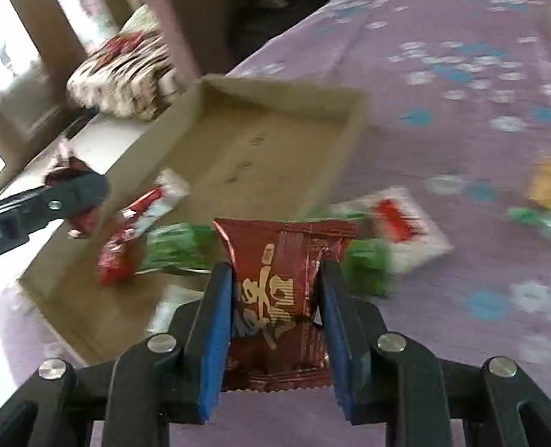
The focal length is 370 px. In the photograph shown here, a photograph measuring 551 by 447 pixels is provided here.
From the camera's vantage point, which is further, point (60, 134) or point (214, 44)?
point (60, 134)

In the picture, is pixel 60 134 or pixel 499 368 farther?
pixel 60 134

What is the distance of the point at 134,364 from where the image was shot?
0.073m

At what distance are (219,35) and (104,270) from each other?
4.330 ft

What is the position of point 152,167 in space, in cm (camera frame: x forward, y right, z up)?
(37.6, -13.1, 5.8)

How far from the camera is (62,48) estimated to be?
2.453 m

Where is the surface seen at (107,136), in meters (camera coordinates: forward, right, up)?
(2.262, -1.138, 0.562)

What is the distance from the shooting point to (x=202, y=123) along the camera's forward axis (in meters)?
0.403

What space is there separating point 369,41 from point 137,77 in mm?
1549

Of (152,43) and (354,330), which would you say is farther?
(152,43)

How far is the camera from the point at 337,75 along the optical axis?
39.7 cm

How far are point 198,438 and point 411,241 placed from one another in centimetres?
18.4

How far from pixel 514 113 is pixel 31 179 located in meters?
2.849

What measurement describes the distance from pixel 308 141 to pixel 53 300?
0.939ft

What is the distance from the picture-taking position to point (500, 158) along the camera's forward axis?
25.5 cm

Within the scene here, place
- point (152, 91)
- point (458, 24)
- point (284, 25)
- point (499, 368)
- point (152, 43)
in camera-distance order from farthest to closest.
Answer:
point (152, 43) > point (152, 91) > point (284, 25) > point (458, 24) > point (499, 368)

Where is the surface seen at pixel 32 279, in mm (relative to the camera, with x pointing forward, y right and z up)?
(288, -225, -59)

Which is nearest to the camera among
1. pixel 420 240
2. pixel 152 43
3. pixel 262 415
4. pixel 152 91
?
pixel 262 415

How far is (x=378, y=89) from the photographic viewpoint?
359 millimetres

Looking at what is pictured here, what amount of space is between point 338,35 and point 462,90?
0.220 m

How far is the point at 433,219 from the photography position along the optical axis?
0.809 ft

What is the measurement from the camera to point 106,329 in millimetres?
263

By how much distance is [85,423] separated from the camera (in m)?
0.067
